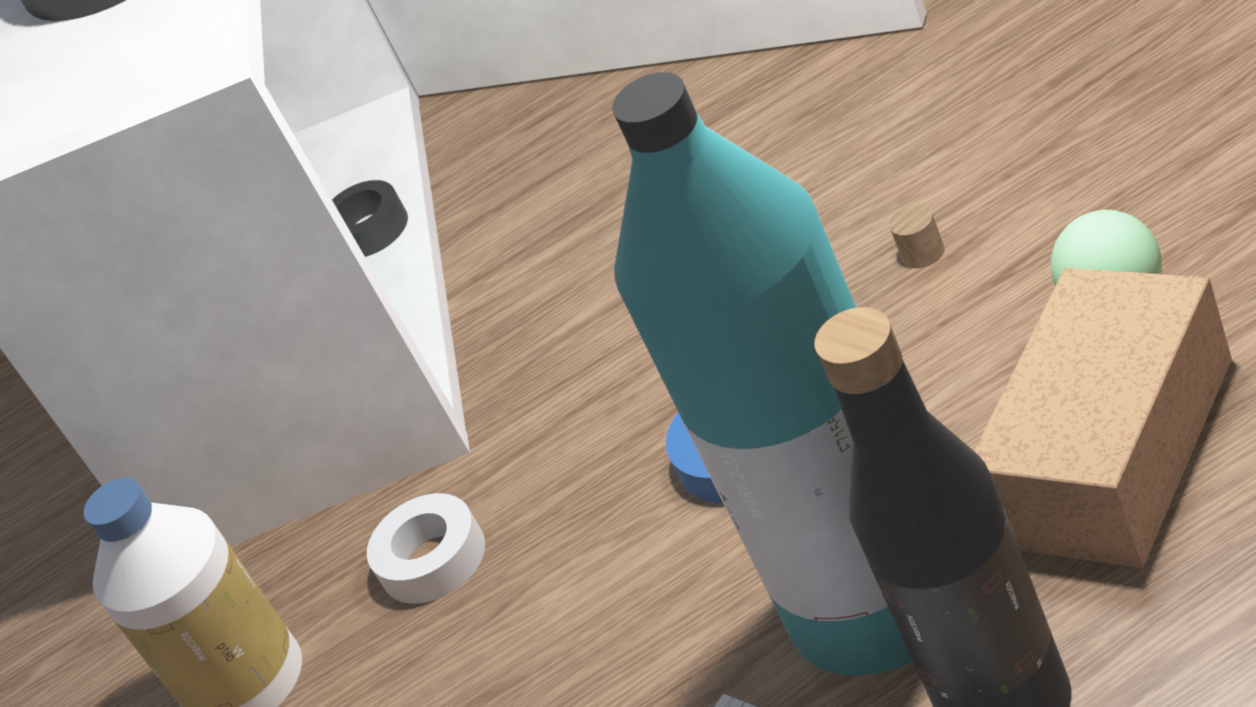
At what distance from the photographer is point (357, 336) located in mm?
1249

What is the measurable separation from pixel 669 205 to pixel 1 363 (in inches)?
29.02

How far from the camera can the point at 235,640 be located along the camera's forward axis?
46.84 inches

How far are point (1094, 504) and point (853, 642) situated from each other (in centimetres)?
12.5

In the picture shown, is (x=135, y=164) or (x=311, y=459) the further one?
(x=311, y=459)

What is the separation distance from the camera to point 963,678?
1.001 meters

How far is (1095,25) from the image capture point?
1.382 metres

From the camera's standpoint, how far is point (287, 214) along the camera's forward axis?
1.195m

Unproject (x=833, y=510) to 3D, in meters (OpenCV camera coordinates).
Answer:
(0.088, 0.067, 1.024)

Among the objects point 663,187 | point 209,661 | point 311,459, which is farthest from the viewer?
point 311,459

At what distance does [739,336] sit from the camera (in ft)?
3.139

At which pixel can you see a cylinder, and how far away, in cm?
(917, 236), 127.0 cm

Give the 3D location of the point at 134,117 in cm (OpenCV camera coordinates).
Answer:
(-23.9, -11.4, 115.5)

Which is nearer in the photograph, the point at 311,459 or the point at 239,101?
the point at 239,101

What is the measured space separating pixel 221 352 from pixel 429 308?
0.582 ft

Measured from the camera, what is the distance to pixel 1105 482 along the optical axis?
105.1 centimetres

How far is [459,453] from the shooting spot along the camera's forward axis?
51.55 inches

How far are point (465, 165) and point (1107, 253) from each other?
0.488 metres
